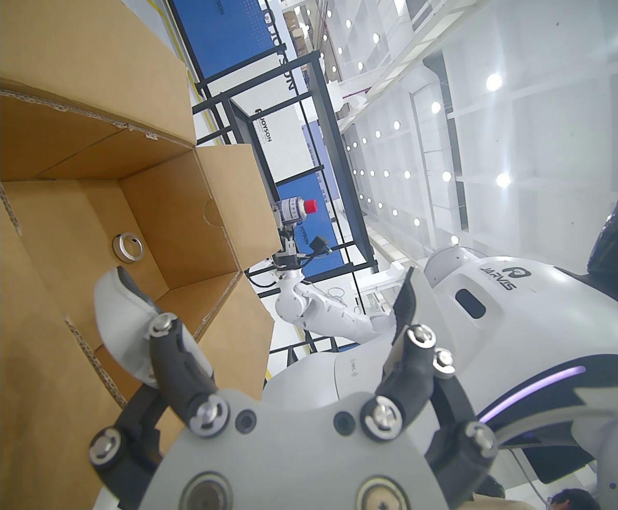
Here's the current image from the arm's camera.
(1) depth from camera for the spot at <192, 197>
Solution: 399 millimeters.
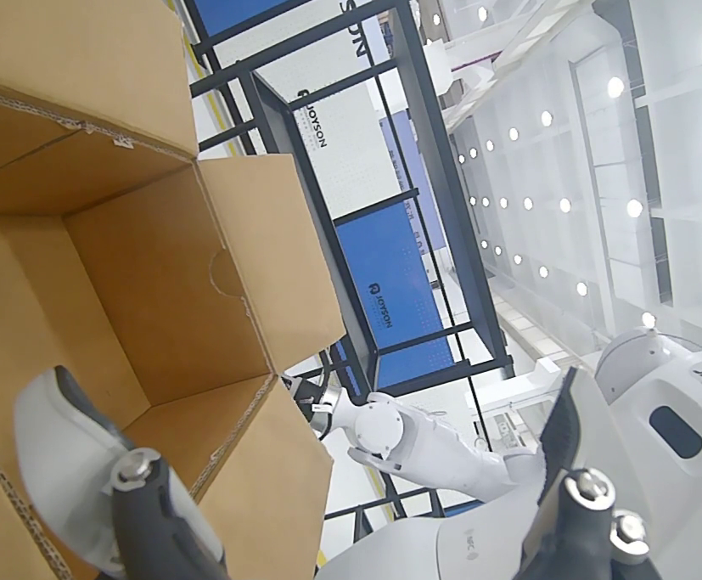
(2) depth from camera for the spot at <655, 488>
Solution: 300 millimeters.
